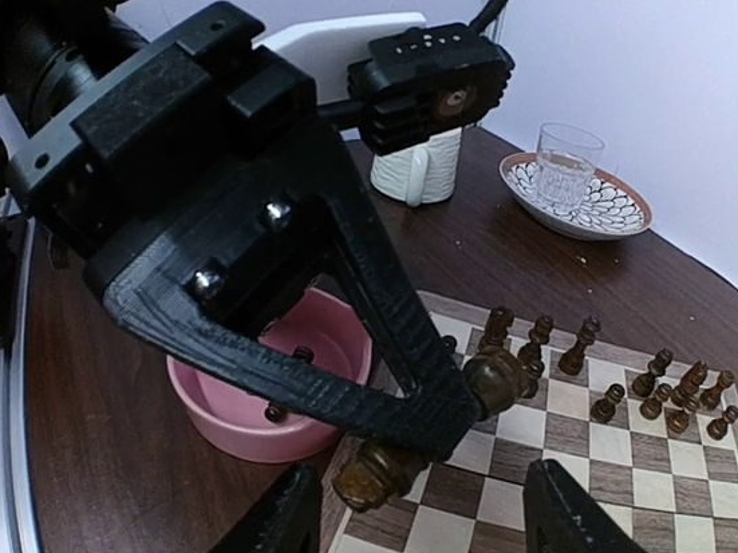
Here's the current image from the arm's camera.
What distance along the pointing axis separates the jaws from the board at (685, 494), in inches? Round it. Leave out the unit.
3

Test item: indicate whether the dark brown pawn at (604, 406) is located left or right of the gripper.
right

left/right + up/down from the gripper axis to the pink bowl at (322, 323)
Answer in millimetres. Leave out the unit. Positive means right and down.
[-69, 91]

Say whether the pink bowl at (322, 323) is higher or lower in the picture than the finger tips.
higher

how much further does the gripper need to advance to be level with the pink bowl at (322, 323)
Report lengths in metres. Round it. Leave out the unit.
0.20

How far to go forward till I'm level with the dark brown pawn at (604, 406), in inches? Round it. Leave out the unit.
5

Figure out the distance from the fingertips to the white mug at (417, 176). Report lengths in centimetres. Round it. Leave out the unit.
39

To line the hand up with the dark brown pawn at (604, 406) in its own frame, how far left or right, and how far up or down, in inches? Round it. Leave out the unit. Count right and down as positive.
[5, 5]

